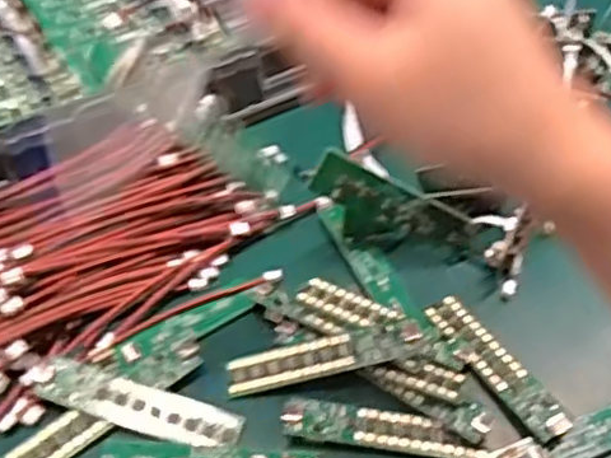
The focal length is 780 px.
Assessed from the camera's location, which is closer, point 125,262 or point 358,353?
point 358,353

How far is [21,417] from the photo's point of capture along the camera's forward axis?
321 mm

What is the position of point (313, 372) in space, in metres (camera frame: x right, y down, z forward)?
(0.004, 0.060, 0.325)

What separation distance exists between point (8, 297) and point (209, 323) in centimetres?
8.3

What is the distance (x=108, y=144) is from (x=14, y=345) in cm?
10.8

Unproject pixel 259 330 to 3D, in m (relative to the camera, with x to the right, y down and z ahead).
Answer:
(-0.020, 0.045, 0.343)

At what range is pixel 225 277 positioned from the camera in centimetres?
36.8

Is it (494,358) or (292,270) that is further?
(292,270)

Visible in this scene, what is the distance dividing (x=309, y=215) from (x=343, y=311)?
64 mm

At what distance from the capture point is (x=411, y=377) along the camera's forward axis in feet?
1.05

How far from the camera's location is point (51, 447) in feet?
1.02

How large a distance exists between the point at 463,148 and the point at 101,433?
19.6 centimetres

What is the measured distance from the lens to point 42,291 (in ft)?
1.12

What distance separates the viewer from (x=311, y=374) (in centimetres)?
32.5

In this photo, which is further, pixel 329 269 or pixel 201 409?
pixel 329 269

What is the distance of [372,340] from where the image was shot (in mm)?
324

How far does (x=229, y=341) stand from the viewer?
0.34 metres

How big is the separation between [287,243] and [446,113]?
0.19 metres

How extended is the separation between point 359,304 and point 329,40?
0.16m

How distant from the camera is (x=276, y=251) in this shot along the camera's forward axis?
1.242 feet

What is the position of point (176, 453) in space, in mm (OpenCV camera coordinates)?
(-51, 89, 309)
